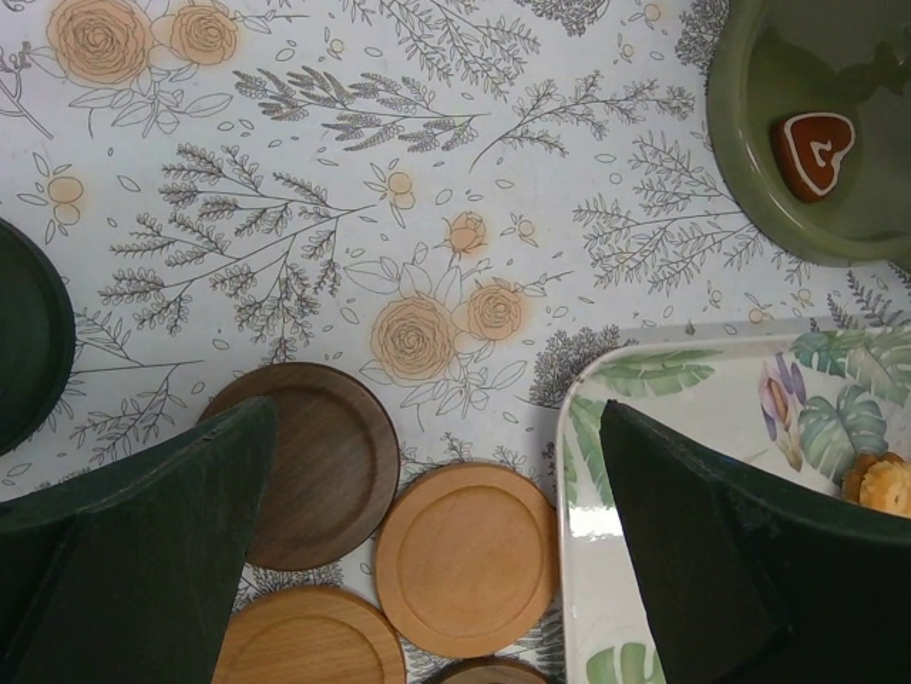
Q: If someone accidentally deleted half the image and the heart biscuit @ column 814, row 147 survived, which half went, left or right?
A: left
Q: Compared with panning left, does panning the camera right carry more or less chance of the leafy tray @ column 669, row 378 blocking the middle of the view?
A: more
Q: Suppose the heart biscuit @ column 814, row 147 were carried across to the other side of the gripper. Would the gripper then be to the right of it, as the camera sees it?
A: yes
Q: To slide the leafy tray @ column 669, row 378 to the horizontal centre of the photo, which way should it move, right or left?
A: left
